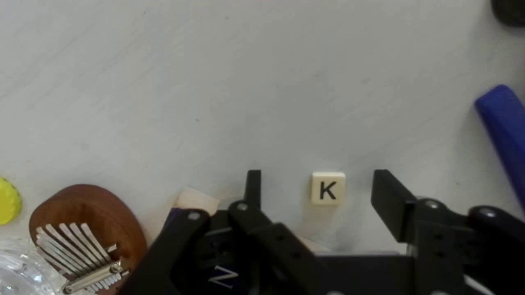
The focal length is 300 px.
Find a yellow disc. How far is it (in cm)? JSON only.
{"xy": [8, 201], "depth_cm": 17.2}
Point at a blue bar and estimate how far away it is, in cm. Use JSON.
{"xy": [505, 135], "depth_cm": 15.2}
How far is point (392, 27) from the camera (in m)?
0.15
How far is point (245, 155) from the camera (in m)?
0.17
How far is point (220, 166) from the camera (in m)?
0.17
